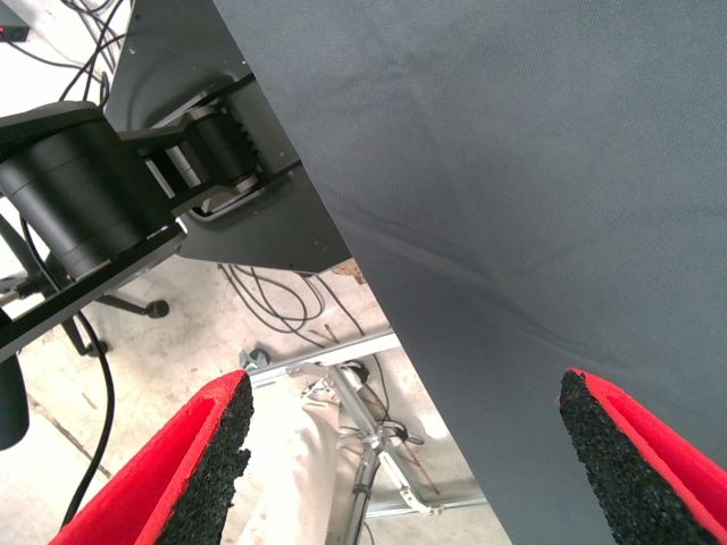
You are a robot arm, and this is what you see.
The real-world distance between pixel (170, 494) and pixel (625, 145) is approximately twenty-one centimetres.
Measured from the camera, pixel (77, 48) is one hundred fourteen centimetres away.
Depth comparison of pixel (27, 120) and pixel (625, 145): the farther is pixel (27, 120).
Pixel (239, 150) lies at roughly eighty-two centimetres from the camera.
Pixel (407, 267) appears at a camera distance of twenty-four centimetres.
